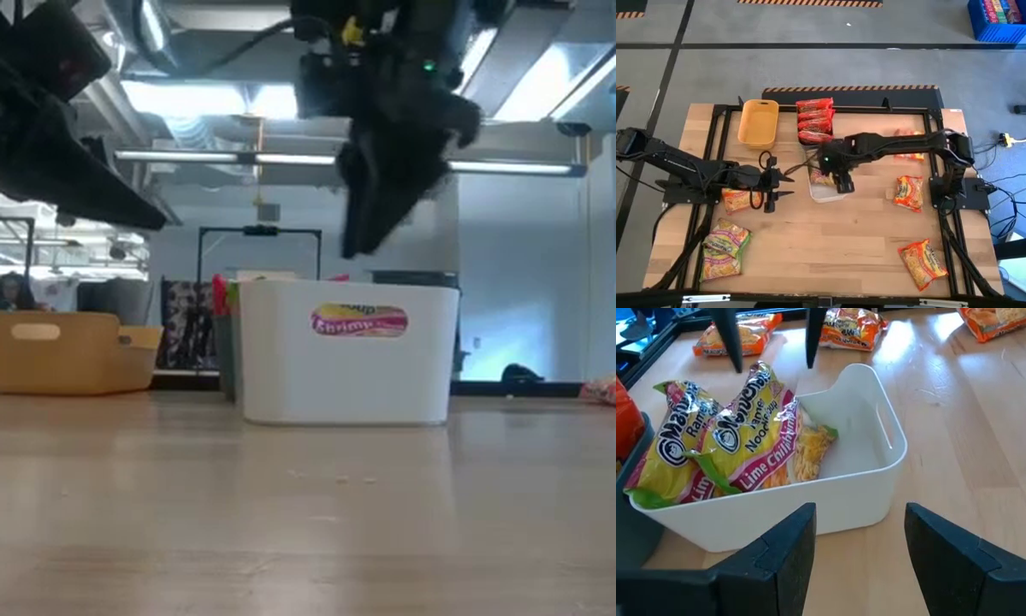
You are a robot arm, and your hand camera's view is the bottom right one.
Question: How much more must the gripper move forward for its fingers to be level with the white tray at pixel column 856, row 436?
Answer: approximately 21.4 centimetres

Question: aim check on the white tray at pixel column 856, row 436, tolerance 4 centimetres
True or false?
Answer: true

